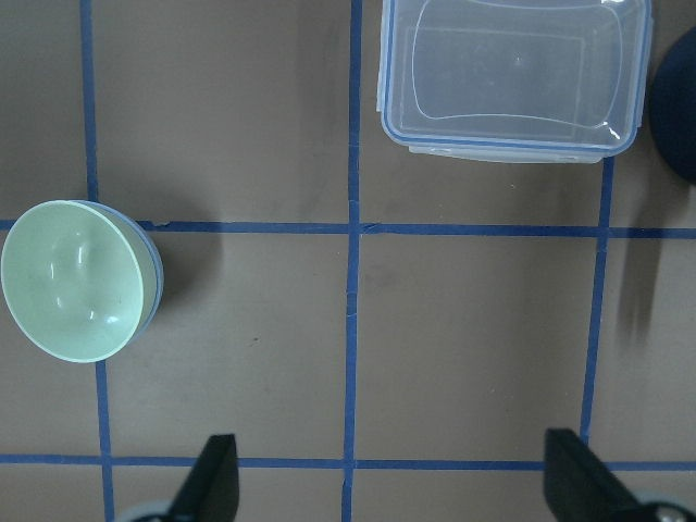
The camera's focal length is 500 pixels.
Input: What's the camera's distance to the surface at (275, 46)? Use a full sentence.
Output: Measured from the camera, the surface at (275, 46) is 45.4 cm away.
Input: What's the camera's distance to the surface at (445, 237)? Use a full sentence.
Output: Measured from the camera, the surface at (445, 237) is 47.8 cm away.
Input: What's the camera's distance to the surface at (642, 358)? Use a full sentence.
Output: Measured from the camera, the surface at (642, 358) is 49.4 cm away.
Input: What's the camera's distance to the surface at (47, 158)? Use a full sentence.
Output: Measured from the camera, the surface at (47, 158) is 46.7 cm away.
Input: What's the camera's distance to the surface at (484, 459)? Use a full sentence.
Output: Measured from the camera, the surface at (484, 459) is 50.9 cm away.
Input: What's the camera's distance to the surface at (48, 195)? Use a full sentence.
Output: Measured from the camera, the surface at (48, 195) is 47.3 cm away.
